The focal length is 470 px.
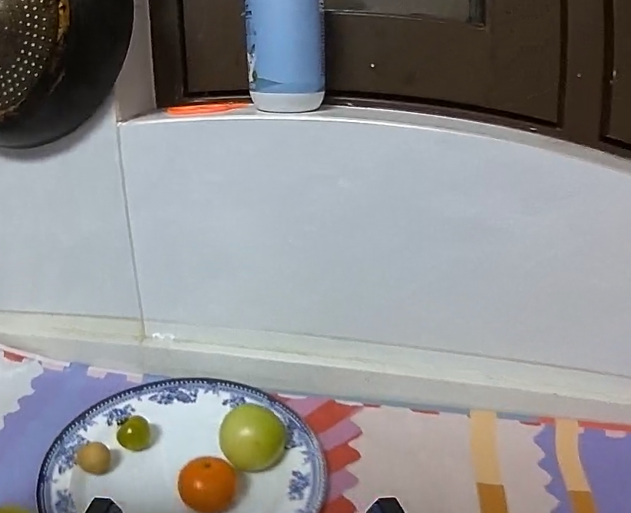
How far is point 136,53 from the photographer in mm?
365

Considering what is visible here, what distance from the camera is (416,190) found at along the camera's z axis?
35.1 cm

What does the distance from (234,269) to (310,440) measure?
0.153 m

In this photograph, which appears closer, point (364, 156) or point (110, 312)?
point (364, 156)

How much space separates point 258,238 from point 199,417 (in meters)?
0.159

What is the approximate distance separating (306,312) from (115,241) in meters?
0.179

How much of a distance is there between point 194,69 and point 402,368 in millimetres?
322

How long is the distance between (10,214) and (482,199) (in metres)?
0.420

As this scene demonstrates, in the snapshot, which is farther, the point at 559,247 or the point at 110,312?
the point at 110,312

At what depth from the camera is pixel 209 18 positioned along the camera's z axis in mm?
382

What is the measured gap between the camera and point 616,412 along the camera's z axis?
1.226 ft

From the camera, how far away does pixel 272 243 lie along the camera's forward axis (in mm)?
380

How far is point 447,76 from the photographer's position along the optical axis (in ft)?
1.249

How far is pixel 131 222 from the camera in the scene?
38.6cm

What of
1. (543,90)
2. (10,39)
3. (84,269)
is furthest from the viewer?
(84,269)

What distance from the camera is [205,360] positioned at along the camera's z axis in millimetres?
411

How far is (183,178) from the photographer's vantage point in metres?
0.368

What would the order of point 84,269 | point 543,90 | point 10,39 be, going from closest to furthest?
point 10,39 → point 543,90 → point 84,269

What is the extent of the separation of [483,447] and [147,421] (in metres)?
0.289

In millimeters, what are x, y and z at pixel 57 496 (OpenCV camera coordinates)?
(-184, 165, 268)

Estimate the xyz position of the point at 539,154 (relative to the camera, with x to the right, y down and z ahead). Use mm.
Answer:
(169, -85, 327)

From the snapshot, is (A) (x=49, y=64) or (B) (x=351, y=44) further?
(B) (x=351, y=44)

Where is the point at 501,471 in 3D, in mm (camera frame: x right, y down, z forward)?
(159, 165, 339)
